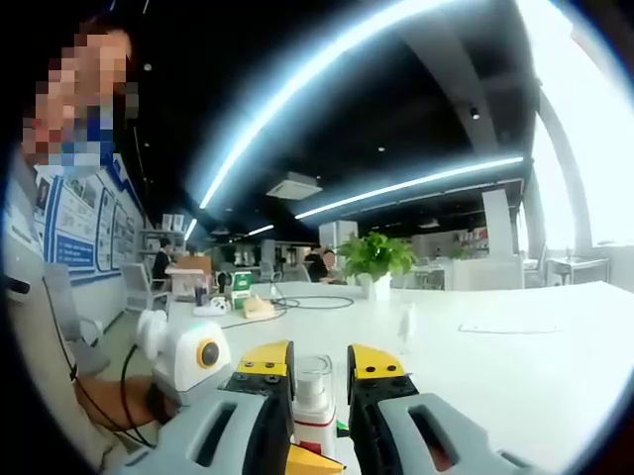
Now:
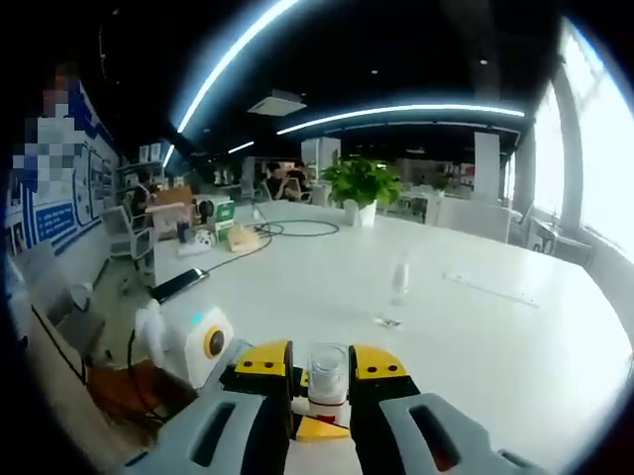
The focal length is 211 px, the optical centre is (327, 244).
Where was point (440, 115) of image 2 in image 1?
[447, 183]
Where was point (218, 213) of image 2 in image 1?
[235, 282]
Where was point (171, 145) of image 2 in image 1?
[194, 220]
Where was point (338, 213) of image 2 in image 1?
[354, 289]
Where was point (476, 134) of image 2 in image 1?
[484, 194]
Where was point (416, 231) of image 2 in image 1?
[430, 295]
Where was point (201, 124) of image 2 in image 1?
[223, 202]
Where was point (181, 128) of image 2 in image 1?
[204, 203]
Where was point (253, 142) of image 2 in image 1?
[272, 226]
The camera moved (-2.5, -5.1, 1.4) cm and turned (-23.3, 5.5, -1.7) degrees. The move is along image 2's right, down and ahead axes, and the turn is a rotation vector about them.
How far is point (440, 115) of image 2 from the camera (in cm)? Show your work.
In image 1: (447, 183)
Lens distortion: too large to triangulate
Depth by eye ≈ 321.5 cm
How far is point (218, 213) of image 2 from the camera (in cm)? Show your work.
In image 1: (235, 282)
Lens distortion: too large to triangulate
Depth by eye ≈ 70.4 cm
